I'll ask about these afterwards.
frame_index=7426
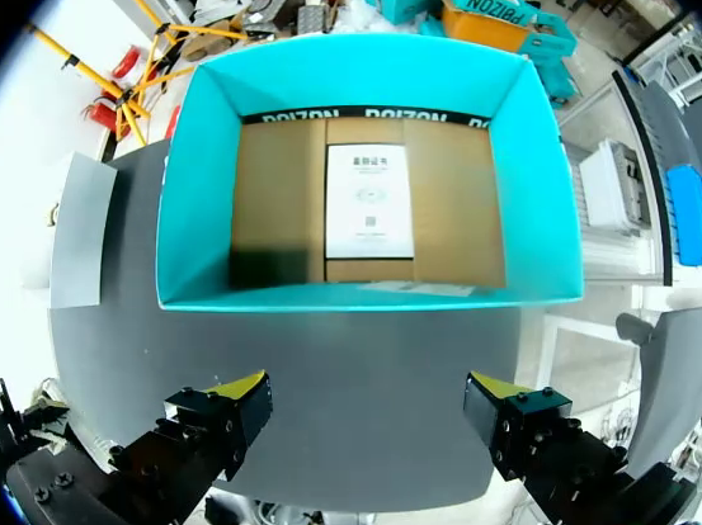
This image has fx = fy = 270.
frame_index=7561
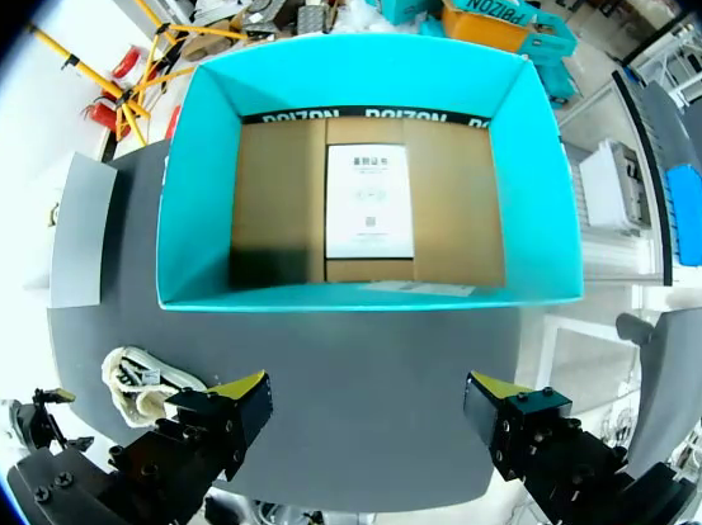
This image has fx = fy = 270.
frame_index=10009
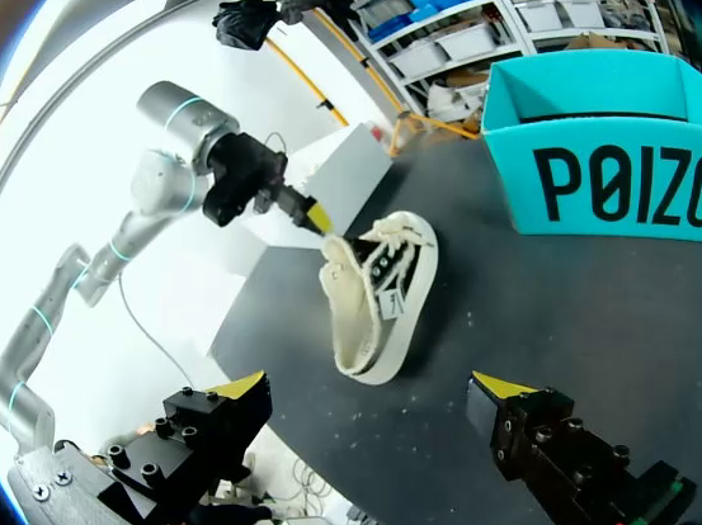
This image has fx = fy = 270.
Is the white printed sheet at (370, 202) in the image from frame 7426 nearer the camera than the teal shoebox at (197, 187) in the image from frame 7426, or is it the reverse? the teal shoebox
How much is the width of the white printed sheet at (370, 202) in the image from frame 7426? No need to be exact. ~5 inches
